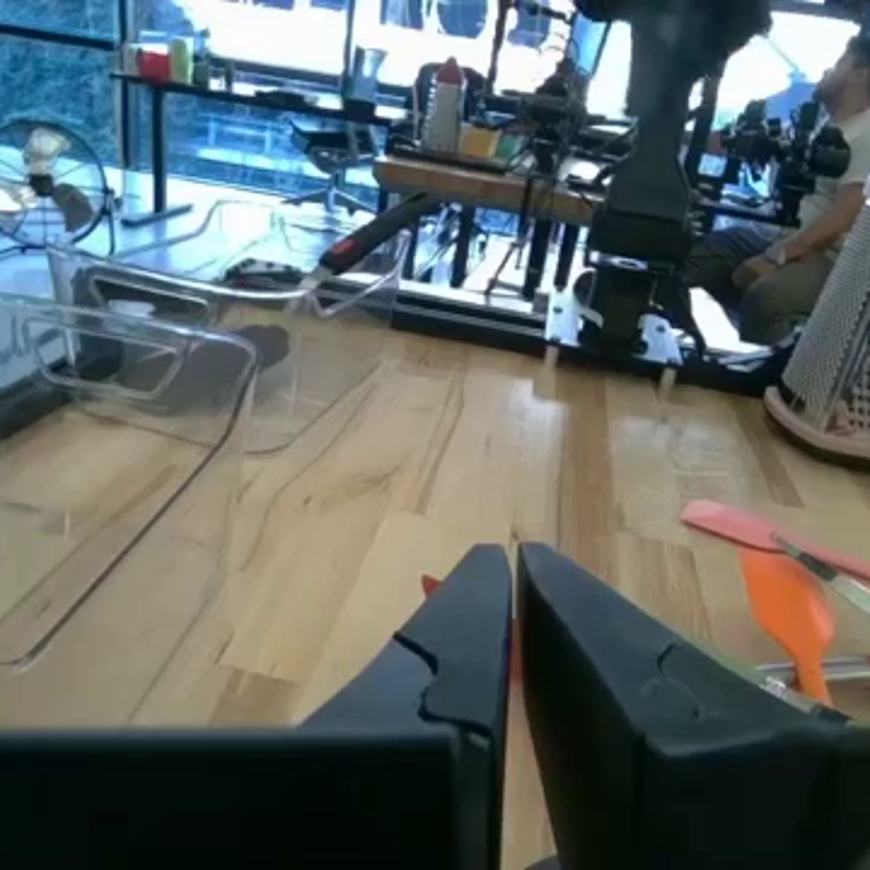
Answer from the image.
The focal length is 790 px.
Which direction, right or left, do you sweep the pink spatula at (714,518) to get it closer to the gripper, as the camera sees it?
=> Left.
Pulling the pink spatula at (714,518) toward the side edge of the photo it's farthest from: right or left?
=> Left.
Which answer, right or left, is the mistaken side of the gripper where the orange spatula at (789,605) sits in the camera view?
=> Left.
